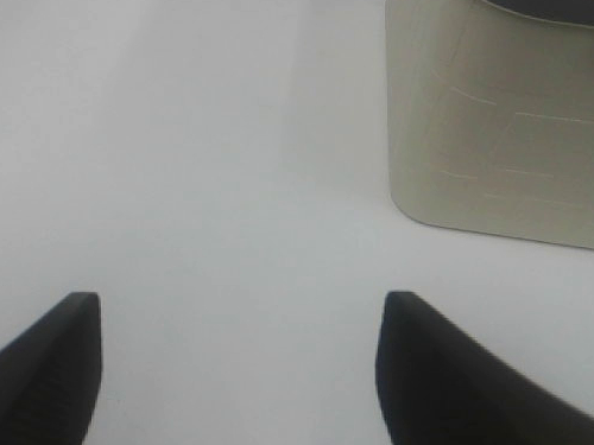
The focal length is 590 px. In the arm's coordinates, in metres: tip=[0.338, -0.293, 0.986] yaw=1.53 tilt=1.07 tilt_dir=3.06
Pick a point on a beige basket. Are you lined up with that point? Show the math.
Beige basket: at (501, 118)
Where the gripper would land if it went straight down: below the image
Error right in the image ≈ 0.160 m
Error up in the image ≈ 0.189 m
Image right, in the arm's axes = (cos(yaw), sin(yaw)) = (cos(1.53), sin(1.53)) = (0.041, 0.999)
Image up, in the arm's axes = (-sin(yaw), cos(yaw)) = (-0.999, 0.041)
Move = error right * image right + error up * image up = 0.160 * (0.041, 0.999) + 0.189 * (-0.999, 0.041) = (-0.182, 0.168) m
New position = tip + move = (0.338, -0.293) + (-0.182, 0.168) = (0.156, -0.125) m
Distance to move = sqrt((-0.182)^2 + 0.168^2) = 0.248 m
Lined up (within 0.02 m)? 0.248 >= 0.02, so no
